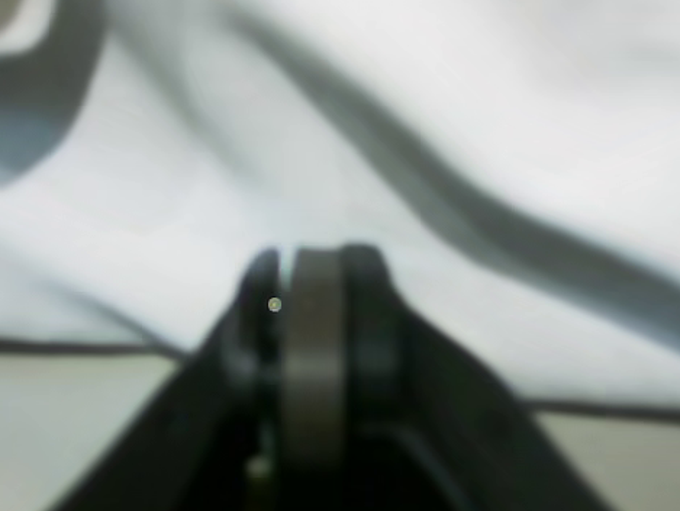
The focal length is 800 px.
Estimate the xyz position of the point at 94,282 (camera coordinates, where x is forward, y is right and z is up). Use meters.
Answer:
(0.140, -0.043, -0.005)

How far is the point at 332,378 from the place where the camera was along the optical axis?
3.41 inches

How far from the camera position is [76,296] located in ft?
0.461

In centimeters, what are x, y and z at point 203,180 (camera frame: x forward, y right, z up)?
(14.3, -2.4, 1.3)

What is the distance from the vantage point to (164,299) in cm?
13.8

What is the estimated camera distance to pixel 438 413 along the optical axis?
0.264 ft

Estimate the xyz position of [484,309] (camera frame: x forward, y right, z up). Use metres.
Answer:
(0.125, 0.023, -0.009)

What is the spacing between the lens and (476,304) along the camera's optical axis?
0.411 ft

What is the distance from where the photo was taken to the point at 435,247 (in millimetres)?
129

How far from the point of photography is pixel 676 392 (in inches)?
4.53

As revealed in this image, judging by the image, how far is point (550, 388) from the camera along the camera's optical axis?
11.9cm

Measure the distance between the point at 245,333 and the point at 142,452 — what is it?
2.1 centimetres

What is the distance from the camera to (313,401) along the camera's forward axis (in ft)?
0.283

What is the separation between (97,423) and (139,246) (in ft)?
0.107

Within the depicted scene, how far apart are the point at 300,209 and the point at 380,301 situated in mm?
45

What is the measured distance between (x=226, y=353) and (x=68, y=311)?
0.062 metres
